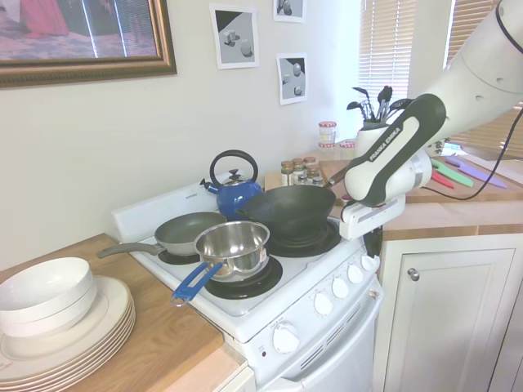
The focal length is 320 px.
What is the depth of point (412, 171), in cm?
60.7
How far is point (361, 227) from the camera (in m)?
0.76
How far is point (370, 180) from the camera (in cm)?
58.1
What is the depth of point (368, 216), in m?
0.76
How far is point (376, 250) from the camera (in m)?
0.83
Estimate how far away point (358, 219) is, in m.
0.75
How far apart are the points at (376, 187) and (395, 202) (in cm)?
26.1
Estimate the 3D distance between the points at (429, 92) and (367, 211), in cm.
33.6
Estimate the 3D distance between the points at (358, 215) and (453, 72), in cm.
36.4
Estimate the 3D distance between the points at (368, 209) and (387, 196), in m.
0.15
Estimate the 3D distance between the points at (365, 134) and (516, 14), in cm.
33.3
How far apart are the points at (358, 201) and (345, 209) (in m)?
0.11
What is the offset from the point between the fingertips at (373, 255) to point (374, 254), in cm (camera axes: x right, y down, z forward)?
-0.1, -0.5, -1.6
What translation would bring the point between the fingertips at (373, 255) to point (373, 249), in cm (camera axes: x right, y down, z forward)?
-0.9, -1.9, -2.7
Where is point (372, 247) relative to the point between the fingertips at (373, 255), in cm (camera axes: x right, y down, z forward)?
-1.2, -2.4, -2.9
